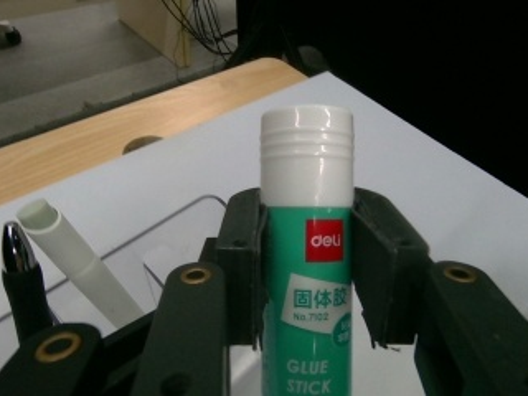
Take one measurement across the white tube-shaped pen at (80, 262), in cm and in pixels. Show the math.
Actual size ≈ 1.3 cm
Opposite edges: (66, 276), (93, 250)
Apparent size = √((93 − 66)² + (276 − 250)²) = 37 px
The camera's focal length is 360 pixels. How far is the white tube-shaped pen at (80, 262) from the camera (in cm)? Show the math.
Depth = focal length × actual size / apparent size = 360 × 1.3 / 37 = 12.6 cm
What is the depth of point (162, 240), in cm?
27.6
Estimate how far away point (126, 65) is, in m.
1.542
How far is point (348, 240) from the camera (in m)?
0.086
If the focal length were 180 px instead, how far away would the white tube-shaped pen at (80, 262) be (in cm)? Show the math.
Depth = focal length × actual size / apparent size = 180 × 1.3 / 37 = 6.3 cm
